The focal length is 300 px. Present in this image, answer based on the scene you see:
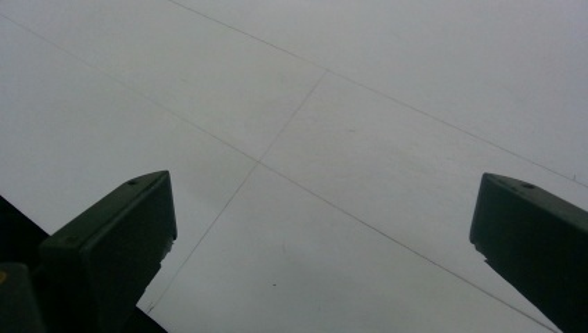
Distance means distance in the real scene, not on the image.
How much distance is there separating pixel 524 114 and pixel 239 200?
0.681ft

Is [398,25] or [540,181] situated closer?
[540,181]

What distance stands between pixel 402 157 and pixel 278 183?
8.5 cm

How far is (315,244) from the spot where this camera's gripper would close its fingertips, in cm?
7.9

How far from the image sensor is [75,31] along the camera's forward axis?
10.25 inches

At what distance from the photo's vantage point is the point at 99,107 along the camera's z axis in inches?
8.89

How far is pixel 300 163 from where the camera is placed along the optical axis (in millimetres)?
202

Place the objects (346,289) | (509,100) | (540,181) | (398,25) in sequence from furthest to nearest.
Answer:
1. (398,25)
2. (509,100)
3. (540,181)
4. (346,289)

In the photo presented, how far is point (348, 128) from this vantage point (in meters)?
0.212

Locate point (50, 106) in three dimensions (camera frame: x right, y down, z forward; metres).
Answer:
(-0.185, -0.046, 0.228)

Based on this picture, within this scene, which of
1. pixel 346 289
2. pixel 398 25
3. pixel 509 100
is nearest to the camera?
pixel 346 289

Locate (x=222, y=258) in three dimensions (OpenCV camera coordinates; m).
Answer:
(-0.042, 0.055, 0.178)

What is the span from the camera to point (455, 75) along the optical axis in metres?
0.228

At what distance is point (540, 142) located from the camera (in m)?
0.202

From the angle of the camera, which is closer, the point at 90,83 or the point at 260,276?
the point at 260,276

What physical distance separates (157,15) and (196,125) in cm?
12.6

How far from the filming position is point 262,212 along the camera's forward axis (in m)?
0.189

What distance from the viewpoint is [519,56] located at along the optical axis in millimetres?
234

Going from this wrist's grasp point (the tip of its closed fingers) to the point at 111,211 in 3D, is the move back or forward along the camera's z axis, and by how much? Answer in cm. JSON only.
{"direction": "back", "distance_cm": 4.3}

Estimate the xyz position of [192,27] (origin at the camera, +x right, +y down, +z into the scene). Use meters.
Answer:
(-0.087, -0.120, 0.258)

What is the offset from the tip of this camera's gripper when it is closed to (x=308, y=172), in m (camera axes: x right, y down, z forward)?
(0.001, -0.002, 0.086)

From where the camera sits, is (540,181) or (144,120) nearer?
(540,181)

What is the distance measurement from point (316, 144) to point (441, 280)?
11.1 cm

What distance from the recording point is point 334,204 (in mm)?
189

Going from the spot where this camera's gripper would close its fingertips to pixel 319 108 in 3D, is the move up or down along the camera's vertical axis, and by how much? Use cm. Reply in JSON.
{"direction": "up", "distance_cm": 4.8}

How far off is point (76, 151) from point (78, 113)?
0.111ft

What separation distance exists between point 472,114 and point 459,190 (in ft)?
0.201
